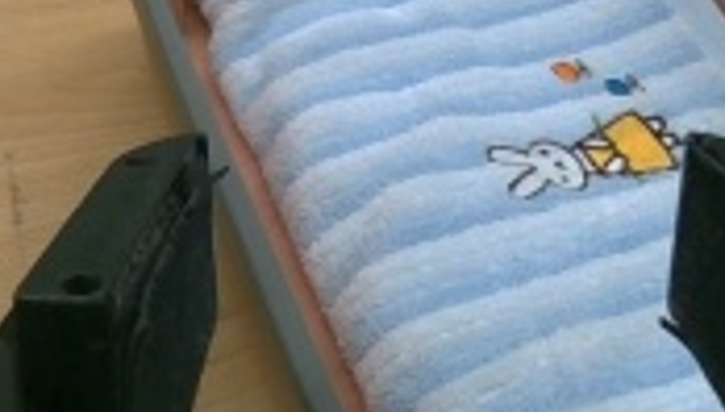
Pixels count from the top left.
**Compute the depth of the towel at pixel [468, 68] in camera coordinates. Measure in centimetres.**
27

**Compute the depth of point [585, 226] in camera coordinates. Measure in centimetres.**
24

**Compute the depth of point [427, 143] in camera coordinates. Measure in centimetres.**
25

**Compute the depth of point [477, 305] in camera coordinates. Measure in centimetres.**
22

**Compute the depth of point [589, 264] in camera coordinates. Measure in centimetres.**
23

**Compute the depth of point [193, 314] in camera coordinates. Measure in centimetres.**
9

